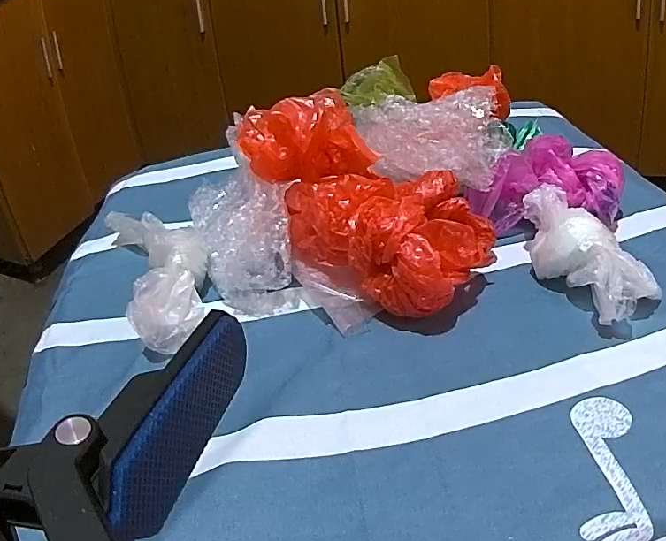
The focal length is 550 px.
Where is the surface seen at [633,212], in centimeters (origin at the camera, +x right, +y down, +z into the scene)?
(25.3, -4.3, 41.1)

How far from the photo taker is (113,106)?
5.161 ft

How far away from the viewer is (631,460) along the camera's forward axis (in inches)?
9.65

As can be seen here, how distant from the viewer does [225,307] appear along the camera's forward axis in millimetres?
419

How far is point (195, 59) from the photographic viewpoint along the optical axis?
145.7 centimetres

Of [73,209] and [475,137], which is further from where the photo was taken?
[73,209]

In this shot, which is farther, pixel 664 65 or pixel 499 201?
pixel 664 65

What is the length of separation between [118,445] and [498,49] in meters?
1.286

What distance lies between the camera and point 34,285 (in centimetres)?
143.3

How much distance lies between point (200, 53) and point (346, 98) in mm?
1111

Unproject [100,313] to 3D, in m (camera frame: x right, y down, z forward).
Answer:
(-0.196, 0.043, 0.429)

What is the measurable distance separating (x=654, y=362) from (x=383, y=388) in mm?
166

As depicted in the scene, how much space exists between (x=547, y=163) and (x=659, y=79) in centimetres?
97.4

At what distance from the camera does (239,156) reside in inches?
16.73

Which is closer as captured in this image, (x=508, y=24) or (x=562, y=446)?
(x=562, y=446)

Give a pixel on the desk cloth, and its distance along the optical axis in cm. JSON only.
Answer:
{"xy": [386, 404], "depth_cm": 31.5}

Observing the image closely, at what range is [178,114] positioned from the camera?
5.219 feet

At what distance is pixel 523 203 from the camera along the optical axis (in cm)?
38.5
